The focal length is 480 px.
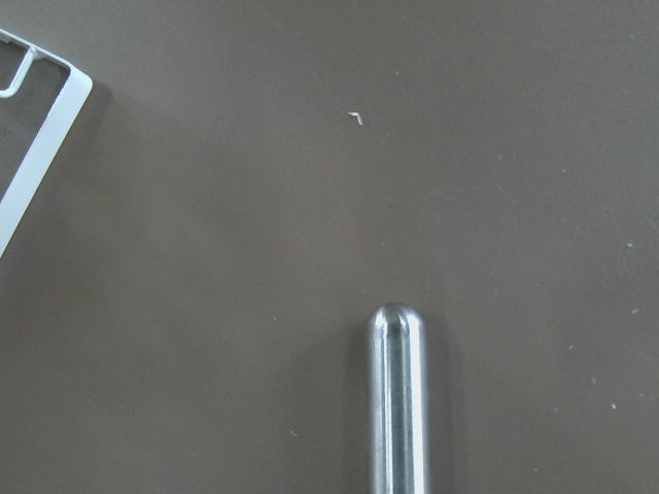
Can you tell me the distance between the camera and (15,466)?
21.6cm

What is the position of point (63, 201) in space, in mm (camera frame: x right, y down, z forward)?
(-126, -23, 226)

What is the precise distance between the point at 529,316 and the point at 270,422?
11.5 centimetres

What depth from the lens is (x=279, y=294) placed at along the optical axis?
0.207m

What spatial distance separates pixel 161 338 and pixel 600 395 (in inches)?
7.21

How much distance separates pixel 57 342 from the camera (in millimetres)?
219

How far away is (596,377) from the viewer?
187 millimetres

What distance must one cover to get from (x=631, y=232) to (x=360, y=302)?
11.2cm

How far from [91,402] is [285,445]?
90 millimetres

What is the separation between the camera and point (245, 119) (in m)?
0.217

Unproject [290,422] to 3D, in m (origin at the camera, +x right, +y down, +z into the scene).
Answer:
(-0.016, 0.073, 0.201)

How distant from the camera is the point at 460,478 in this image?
0.190 m

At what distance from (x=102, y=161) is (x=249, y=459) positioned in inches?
5.95

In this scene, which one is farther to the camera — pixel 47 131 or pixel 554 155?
pixel 47 131

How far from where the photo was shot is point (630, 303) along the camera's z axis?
188 millimetres

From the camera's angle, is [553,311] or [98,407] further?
[98,407]

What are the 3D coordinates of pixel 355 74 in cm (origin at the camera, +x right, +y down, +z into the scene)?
(1.1, -7.8, 21.2)

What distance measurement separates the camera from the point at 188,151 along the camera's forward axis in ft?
0.720

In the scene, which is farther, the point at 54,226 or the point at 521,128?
the point at 54,226

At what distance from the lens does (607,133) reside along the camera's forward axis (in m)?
0.195

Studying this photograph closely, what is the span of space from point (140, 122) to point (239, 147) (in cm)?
5.0
